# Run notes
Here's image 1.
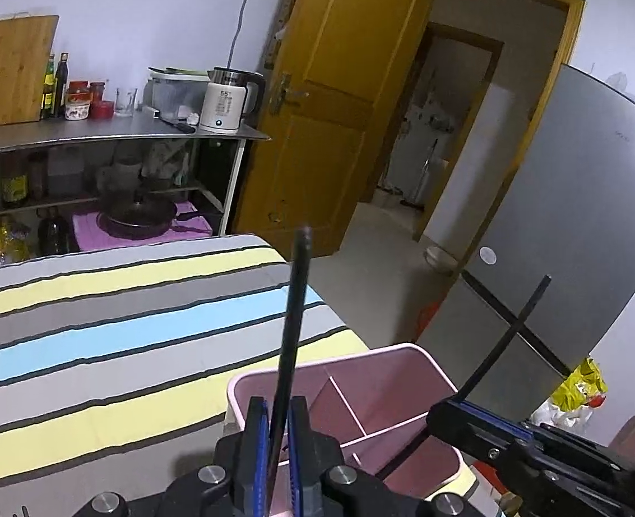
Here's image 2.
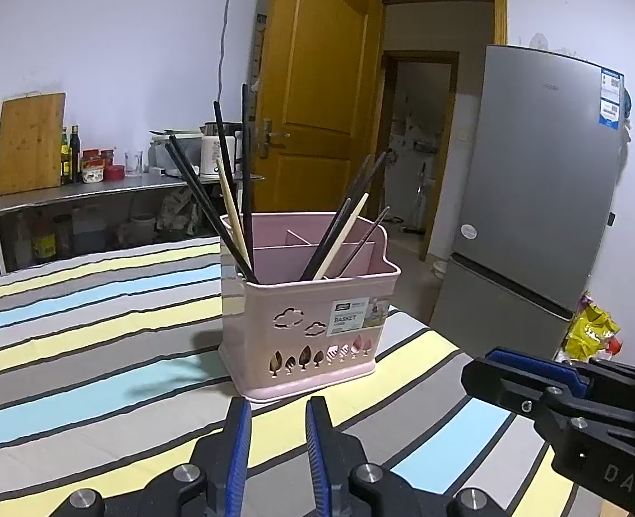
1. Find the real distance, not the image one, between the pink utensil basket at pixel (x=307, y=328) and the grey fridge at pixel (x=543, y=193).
3 ft.
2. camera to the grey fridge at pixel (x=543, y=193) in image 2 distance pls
3 ft.
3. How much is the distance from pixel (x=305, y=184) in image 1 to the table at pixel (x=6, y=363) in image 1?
5 ft.
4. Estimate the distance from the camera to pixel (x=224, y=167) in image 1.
5 ft.
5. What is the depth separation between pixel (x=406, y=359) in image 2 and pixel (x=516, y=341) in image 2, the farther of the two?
2 ft.
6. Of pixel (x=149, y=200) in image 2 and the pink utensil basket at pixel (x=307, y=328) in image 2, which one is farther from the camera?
Pixel (x=149, y=200) in image 2.
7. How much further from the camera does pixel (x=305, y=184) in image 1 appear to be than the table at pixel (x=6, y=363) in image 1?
5 ft.
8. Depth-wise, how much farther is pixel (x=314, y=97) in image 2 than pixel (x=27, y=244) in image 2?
2 ft.
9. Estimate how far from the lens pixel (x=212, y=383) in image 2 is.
1 ft.
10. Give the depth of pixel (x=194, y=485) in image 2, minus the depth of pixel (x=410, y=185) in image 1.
-13 ft.
